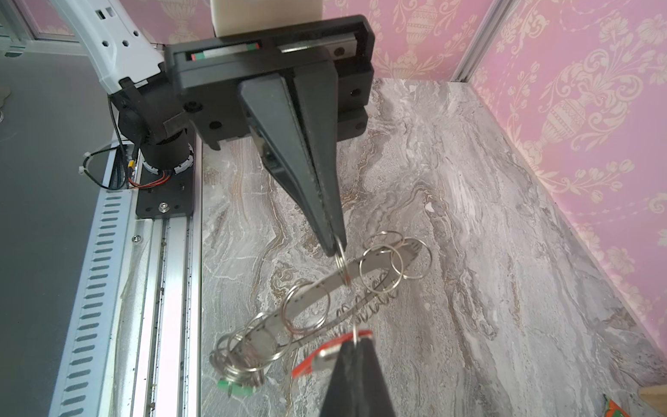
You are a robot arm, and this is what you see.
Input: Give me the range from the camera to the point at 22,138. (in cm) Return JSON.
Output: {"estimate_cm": 45.7}
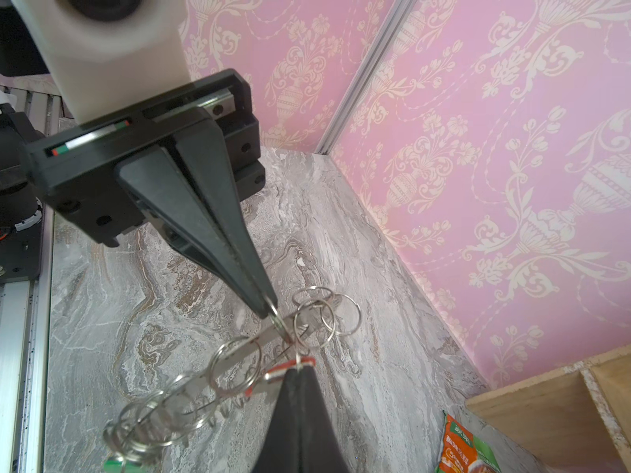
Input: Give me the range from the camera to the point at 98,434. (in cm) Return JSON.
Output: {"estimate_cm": 26.6}
